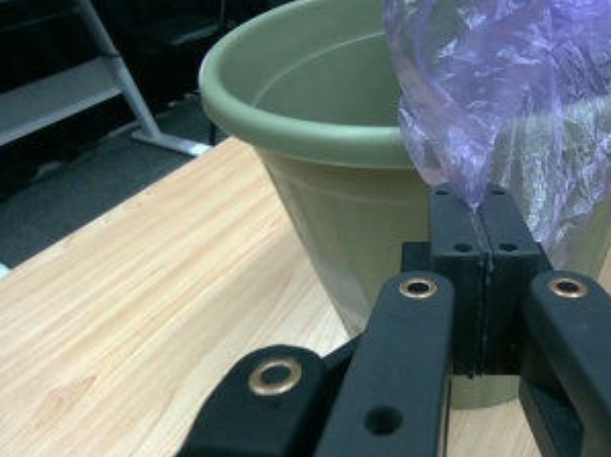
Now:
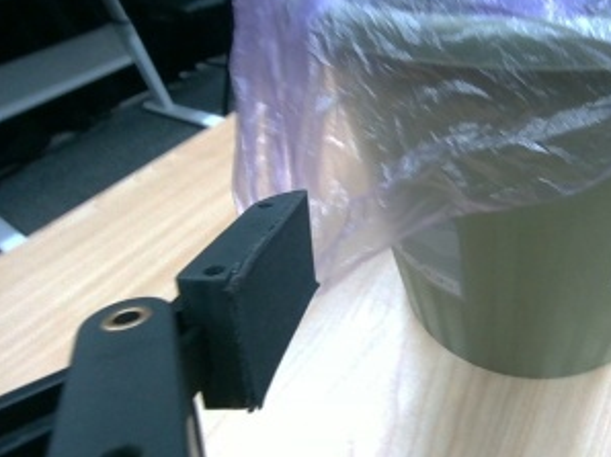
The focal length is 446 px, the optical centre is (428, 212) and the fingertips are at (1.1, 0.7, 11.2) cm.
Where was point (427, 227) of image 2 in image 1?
[336, 276]
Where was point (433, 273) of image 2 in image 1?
[353, 316]
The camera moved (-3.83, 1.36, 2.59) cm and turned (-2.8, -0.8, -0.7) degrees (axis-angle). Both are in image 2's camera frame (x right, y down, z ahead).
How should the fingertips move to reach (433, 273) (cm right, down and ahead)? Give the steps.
Same point in image 1: (353, 316)
Lens distortion: small
With the camera's turn undone = (353, 316) rotated by (2.8, 0.8, 0.7) degrees = (359, 292)
Parallax in x = 359 − 433 = -74 px
Pixels from centre = 359 − 428 = -69 px
Depth = (focal length × move right − pixels from centre × move ahead) ÷ parallax = (446 × (-3.83) − (-69) × 2.59) ÷ (-74) = (-1708.18 − (-178.71)) ÷ (-74) = -1529.47 ÷ (-74) = 20.7 cm
Right of the camera = (x − centre x) × depth ÷ focal length = (433 − 428) × 20.7 ÷ 446 = 0.2 cm
Down from the camera = (y − centre y) × depth ÷ focal length = (273 − 212) × 20.7 ÷ 446 = 2.8 cm
Offset = (right, down, depth) − fingertips = (0.2, 2.8, 20.7) − (1.1, 0.7, 11.2) = (-0.9, 2.1, 9.5) cm
Is that point where the fingertips would close? no
